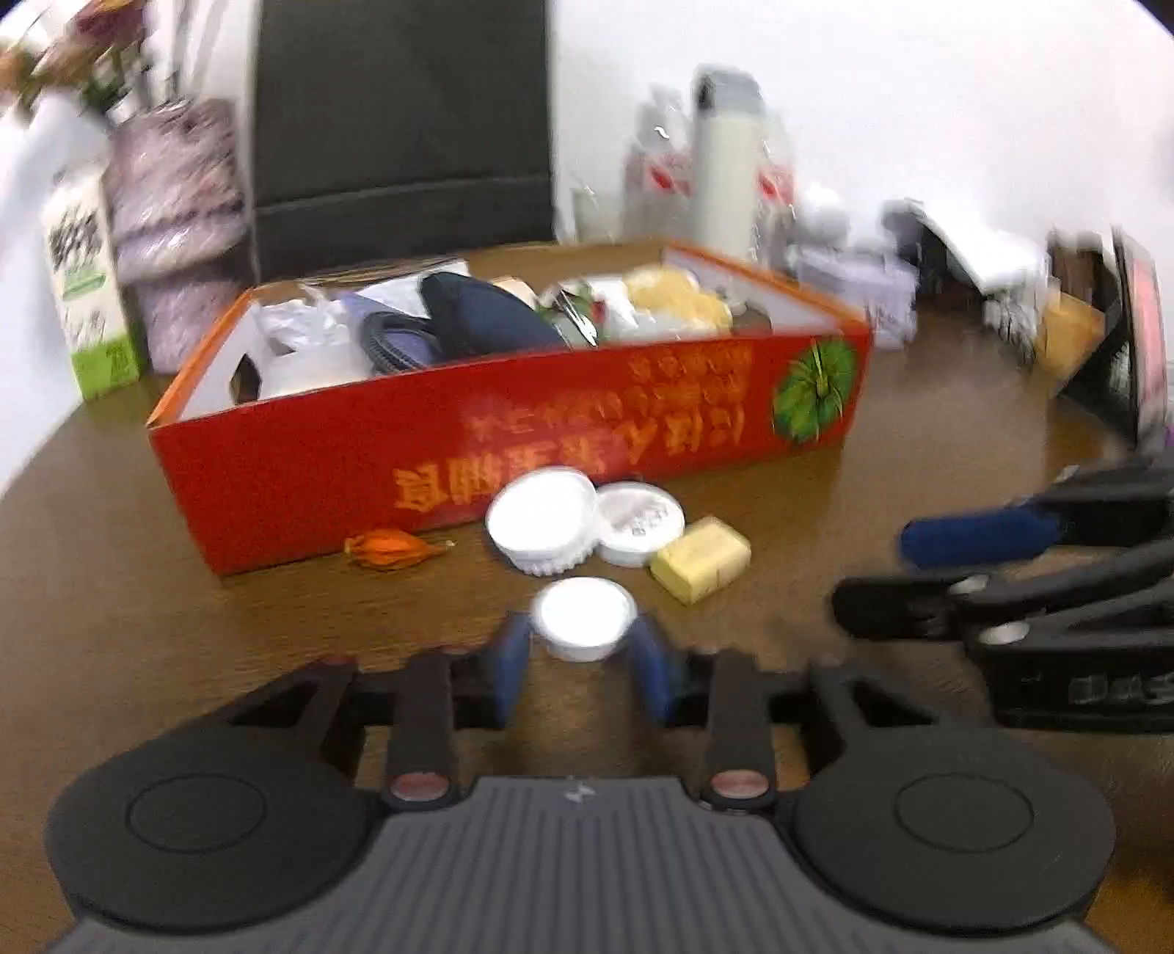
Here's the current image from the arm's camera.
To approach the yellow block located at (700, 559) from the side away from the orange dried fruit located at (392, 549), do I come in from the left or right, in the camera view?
right
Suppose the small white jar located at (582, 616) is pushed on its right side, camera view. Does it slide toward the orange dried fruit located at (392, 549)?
yes
